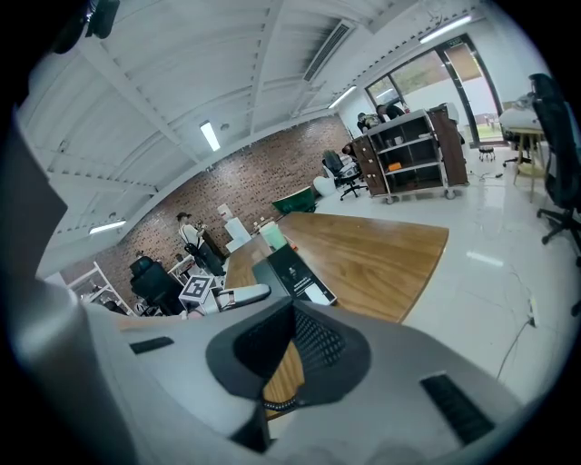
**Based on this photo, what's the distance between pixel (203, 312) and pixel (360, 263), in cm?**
~33.2 centimetres.

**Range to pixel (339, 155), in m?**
~4.075 metres.

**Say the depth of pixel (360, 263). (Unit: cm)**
~28.4 centimetres.

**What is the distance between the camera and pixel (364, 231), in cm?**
~37.8 centimetres.

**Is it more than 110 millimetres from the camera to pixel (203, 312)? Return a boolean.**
True

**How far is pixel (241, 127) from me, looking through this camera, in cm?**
~284.6 centimetres.

